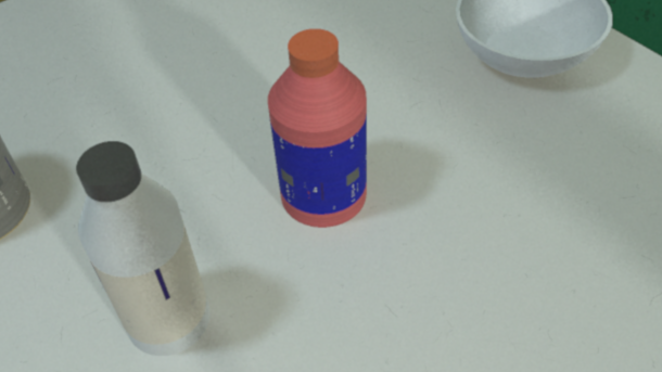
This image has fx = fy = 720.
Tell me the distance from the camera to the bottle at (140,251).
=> About 36.9 centimeters.
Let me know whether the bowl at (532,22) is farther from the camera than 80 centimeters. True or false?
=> False.
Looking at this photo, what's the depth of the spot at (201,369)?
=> About 44.2 centimeters.
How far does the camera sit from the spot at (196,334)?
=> About 45.0 centimeters.
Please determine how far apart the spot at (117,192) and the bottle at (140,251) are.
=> About 3.7 centimeters.
